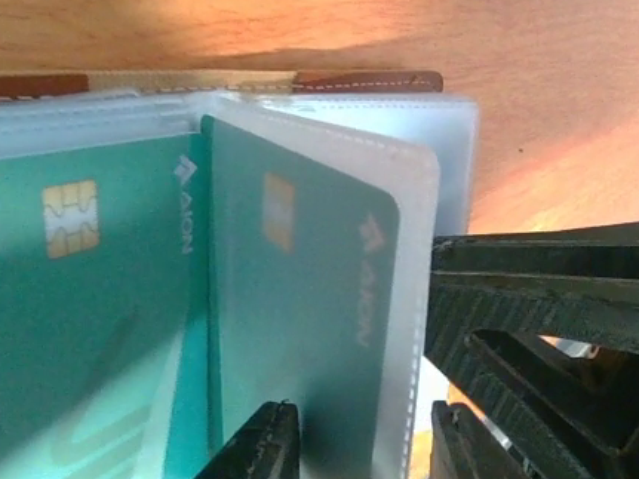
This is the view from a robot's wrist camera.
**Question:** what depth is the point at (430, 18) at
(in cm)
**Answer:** 16.0 cm or so.

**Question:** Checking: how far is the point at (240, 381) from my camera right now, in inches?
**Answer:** Roughly 4.5 in from the viewpoint.

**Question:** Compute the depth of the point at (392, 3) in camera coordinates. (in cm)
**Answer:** About 14.6 cm from the camera.

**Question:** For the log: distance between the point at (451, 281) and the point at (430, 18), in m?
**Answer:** Around 0.080 m, point to point.

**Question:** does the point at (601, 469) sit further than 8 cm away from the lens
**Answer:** yes

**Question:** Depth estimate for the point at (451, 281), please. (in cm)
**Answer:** Roughly 12.3 cm.

